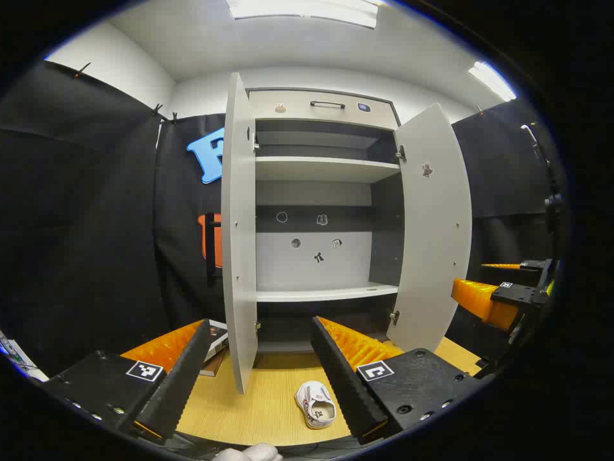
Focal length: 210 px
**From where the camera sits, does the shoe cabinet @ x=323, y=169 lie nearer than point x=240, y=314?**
No

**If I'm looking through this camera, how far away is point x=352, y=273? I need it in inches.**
31.9 inches

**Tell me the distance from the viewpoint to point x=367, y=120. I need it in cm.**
59.2 centimeters

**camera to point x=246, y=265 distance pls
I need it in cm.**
39.1 centimeters

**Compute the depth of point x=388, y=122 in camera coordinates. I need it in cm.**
60.8 centimeters

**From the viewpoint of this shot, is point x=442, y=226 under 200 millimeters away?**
No

